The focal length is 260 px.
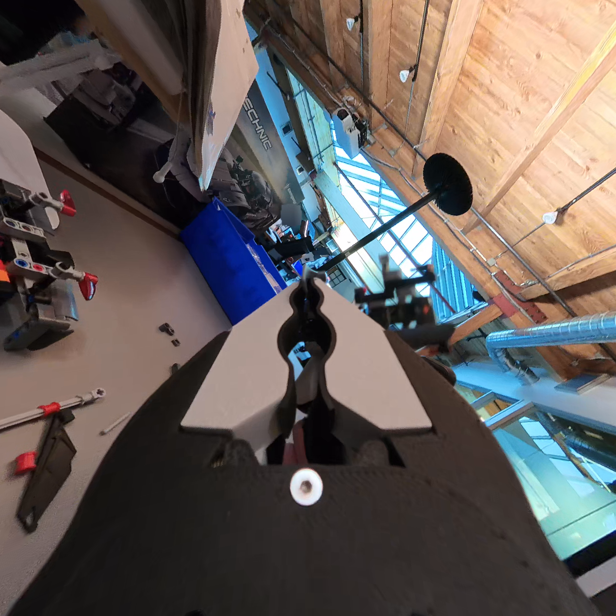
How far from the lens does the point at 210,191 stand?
49.0 centimetres

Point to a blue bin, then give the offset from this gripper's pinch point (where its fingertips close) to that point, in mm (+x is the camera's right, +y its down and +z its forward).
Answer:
[230, 260], offset (-142, -72, 318)

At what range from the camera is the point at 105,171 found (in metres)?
0.361

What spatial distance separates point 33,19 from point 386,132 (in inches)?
194.84

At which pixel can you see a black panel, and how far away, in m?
(46, 466), 0.137 m

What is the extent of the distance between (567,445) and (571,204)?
3.067 m

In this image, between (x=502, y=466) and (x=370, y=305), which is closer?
(x=502, y=466)

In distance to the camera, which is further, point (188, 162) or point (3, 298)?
point (188, 162)

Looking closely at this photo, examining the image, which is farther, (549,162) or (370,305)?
(549,162)

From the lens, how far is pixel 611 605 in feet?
1.401

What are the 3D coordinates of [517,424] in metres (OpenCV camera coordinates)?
(2.881, 1.603, 3.562)

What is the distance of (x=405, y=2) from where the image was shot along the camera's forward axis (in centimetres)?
291.5

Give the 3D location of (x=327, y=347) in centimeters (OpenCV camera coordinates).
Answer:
(0.8, 1.6, 10.2)

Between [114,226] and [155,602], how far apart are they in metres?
0.393

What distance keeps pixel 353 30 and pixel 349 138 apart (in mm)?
1422

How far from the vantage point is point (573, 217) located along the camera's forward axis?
2.694m

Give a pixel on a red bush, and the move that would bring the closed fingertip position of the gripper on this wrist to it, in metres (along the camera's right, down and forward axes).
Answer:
(50, 410), offset (-0.149, 0.074, -0.003)

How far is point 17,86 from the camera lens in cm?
21.9

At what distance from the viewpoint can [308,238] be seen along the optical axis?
2.429 m

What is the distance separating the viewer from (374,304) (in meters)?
0.227
